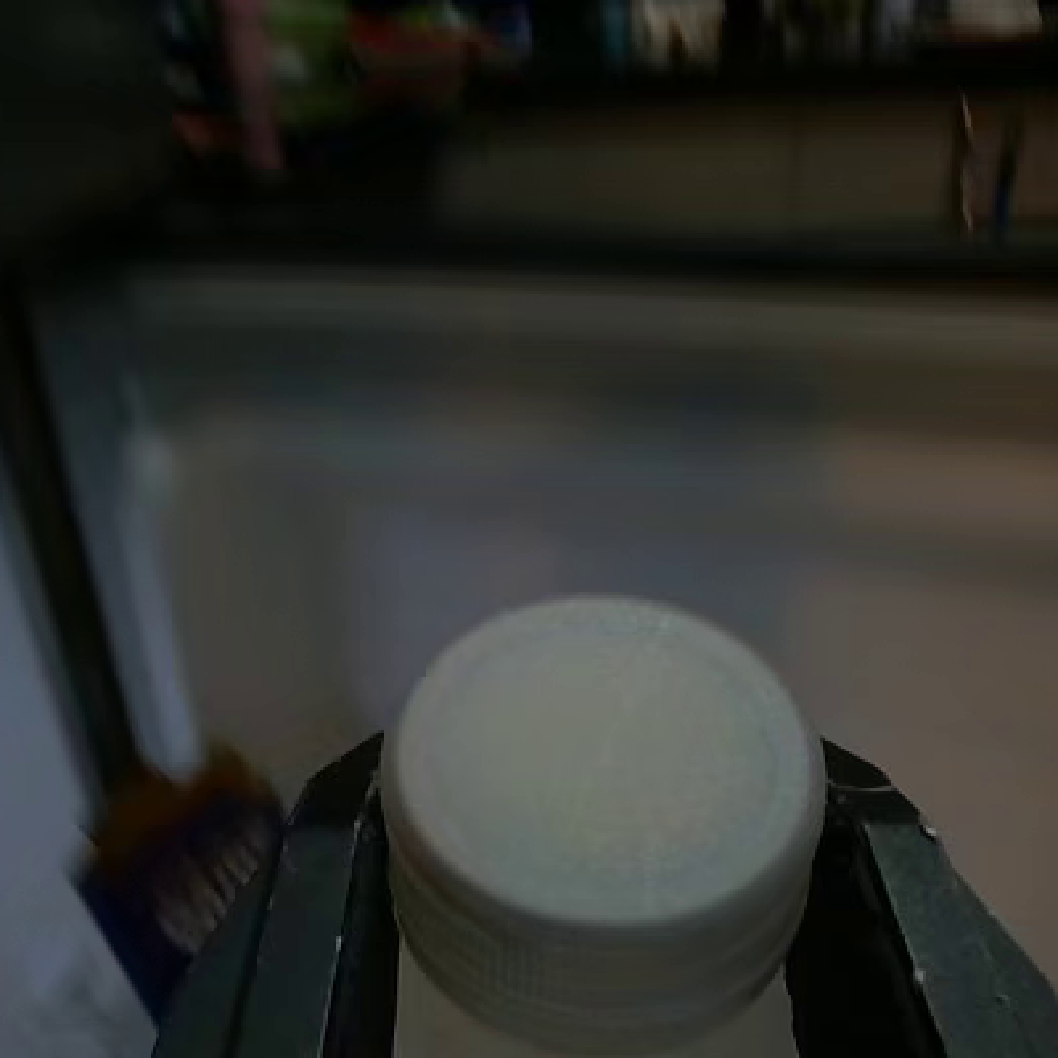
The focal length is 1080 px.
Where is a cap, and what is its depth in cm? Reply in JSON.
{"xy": [607, 797], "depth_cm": 8.1}
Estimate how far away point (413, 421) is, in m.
0.21
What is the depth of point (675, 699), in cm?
8.7
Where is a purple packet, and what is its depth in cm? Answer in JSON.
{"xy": [181, 858], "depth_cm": 19.9}
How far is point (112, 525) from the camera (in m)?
0.23
